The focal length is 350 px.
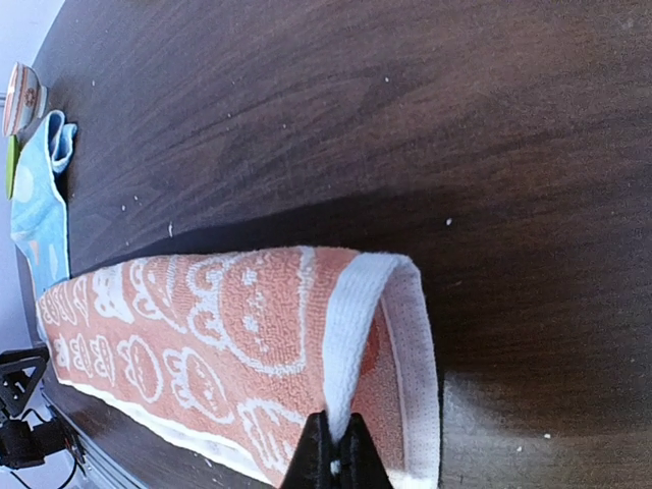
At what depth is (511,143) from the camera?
3.72 inches

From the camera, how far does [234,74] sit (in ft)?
0.496

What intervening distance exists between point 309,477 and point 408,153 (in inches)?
3.91

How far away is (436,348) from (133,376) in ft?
0.710

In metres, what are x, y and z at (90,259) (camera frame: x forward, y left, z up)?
(0.261, 0.219, -0.015)

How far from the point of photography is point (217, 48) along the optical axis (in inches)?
6.18

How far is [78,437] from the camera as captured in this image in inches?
16.32

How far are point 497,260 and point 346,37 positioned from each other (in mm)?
100

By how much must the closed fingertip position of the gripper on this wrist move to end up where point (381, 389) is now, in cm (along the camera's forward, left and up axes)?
(1.6, -1.5, 0.5)

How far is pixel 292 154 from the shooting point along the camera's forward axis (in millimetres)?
136

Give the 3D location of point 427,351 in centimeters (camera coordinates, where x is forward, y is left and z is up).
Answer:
(10.6, -3.1, -3.6)

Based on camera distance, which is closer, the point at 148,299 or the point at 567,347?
the point at 567,347

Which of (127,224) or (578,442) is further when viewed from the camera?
(127,224)

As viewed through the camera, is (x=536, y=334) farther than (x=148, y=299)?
No

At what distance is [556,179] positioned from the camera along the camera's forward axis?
0.290ft

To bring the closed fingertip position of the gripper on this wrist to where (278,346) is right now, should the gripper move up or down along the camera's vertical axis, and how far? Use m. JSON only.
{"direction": "up", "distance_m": 0.021}

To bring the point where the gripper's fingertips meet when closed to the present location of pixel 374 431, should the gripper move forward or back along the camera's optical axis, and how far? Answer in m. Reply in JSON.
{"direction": "forward", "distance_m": 0.017}

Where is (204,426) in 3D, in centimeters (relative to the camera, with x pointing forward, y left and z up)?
(17.0, 7.3, -10.6)

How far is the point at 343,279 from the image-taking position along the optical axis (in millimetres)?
93

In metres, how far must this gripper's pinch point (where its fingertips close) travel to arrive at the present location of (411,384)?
0.030

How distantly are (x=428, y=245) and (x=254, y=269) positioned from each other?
6.0 centimetres

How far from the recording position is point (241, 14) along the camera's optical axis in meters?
0.147

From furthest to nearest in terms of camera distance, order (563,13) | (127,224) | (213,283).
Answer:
1. (127,224)
2. (213,283)
3. (563,13)

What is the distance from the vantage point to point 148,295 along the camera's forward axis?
17.2cm

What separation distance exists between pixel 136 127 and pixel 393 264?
206mm

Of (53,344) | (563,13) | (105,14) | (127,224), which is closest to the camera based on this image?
(563,13)

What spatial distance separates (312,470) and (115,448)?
0.402 meters
